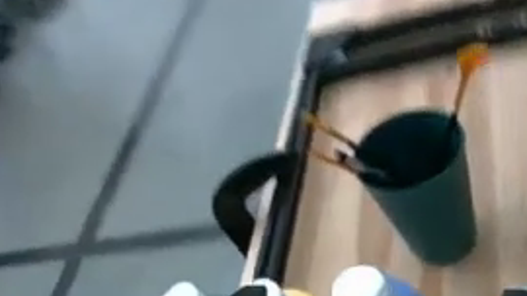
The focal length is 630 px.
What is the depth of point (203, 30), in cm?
280.9
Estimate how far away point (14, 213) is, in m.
2.424
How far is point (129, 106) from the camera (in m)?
2.634
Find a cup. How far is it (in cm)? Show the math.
Position in the image: (412, 147)
Edge pixels: (407, 111), (425, 262)
Size in pixels = sqrt((425 - 407)^2 + (262 - 111)^2) = 152 px
Physical size ≈ 11.8 cm
Distance from the camera = focal length * physical size / size in pixels = 630 * 11.8 / 152 = 48.9 cm
